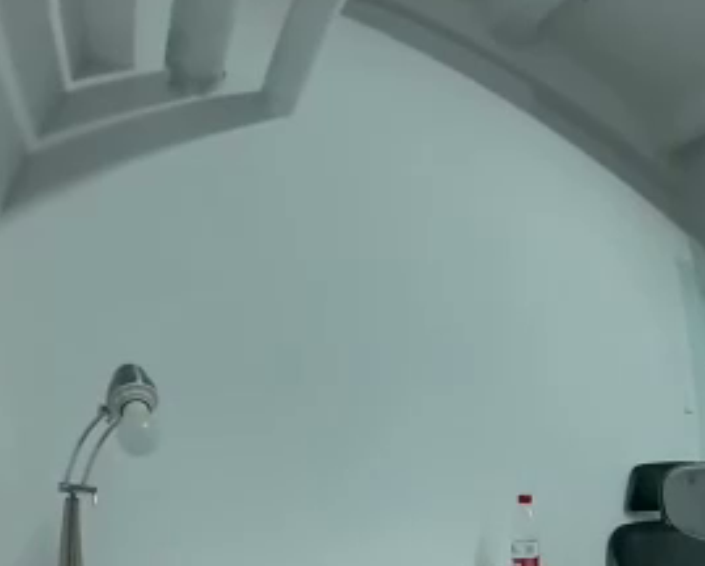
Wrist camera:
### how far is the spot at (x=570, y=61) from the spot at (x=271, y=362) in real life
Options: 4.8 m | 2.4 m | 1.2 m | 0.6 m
2.4 m

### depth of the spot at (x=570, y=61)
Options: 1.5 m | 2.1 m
2.1 m

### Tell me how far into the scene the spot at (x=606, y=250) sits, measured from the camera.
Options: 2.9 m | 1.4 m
1.4 m

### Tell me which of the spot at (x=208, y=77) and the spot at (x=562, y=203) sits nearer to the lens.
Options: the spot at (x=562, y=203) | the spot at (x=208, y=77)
the spot at (x=208, y=77)

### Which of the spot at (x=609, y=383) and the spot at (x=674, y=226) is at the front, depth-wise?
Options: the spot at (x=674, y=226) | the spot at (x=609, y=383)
the spot at (x=609, y=383)

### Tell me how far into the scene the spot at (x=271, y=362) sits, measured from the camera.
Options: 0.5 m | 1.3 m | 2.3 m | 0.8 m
0.8 m

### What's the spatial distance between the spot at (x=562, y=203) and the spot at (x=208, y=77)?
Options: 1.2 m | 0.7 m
1.2 m

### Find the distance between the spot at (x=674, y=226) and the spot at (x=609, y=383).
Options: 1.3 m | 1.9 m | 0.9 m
1.3 m

